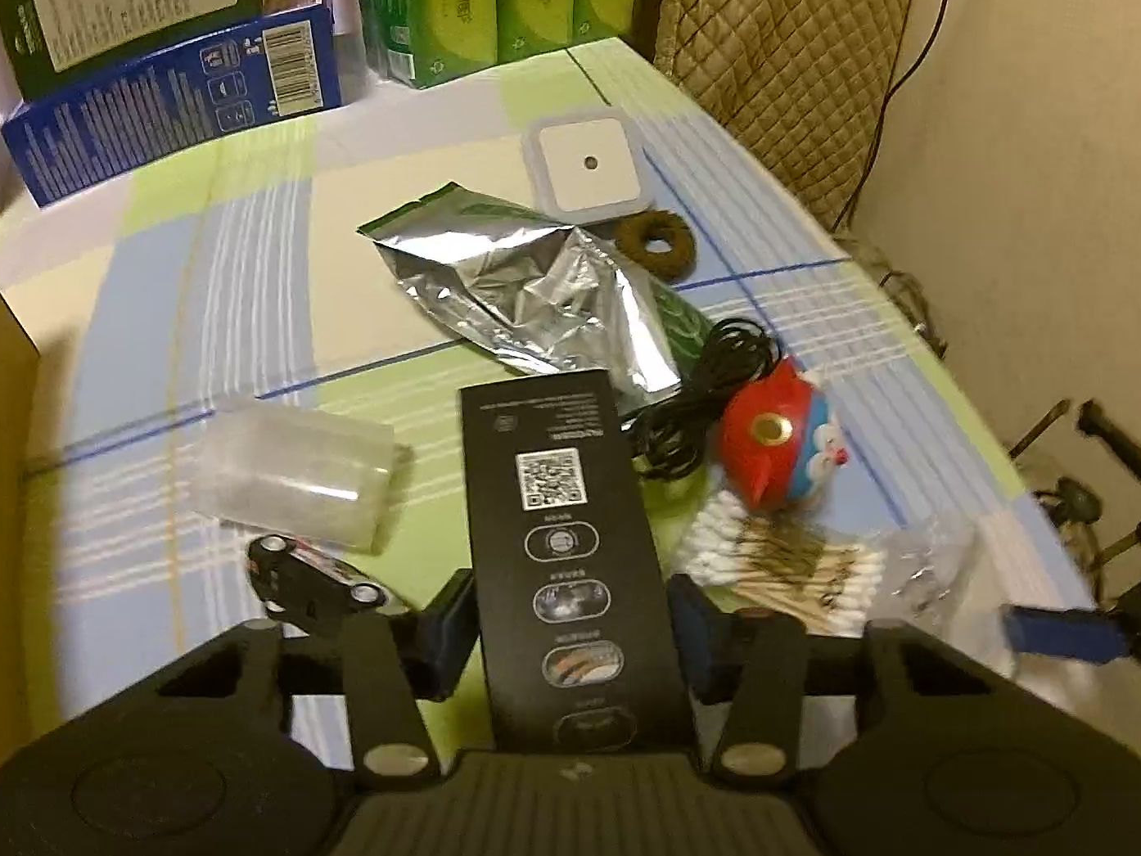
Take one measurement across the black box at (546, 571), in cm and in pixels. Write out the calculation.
Actual size ~ 4.2 cm
Opposite edges: (476, 581), (655, 557)
Apparent size = sqrt((655 - 476)**2 + (581 - 557)**2) = 181 px
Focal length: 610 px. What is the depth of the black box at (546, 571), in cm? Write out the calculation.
Depth = focal length * actual size / apparent size = 610 * 4.2 / 181 = 14.2 cm
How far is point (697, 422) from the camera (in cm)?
21.7
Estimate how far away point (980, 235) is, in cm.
66.7
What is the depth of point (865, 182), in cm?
83.4
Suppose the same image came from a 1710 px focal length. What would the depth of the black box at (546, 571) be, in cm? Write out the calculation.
Depth = focal length * actual size / apparent size = 1710 * 4.2 / 181 = 39.7 cm
